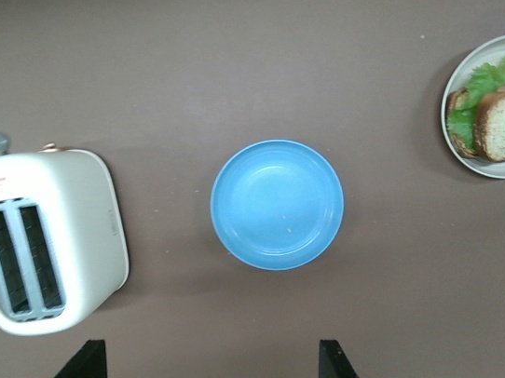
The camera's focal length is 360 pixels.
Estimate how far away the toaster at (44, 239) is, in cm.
42.8
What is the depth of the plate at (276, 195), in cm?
54.0
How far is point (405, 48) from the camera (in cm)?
51.9
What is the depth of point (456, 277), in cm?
57.1
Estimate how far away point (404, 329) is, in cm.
58.9
